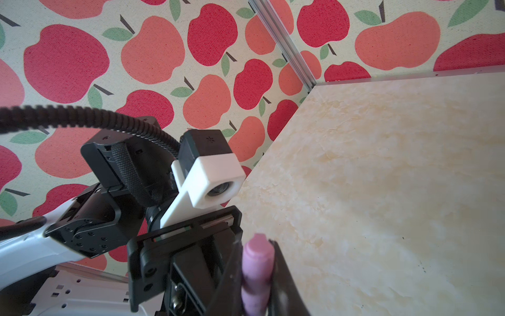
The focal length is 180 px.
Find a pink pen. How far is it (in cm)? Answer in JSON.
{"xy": [258, 255], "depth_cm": 6.6}
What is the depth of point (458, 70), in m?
0.380
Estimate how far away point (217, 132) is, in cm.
13.7
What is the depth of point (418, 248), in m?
0.265
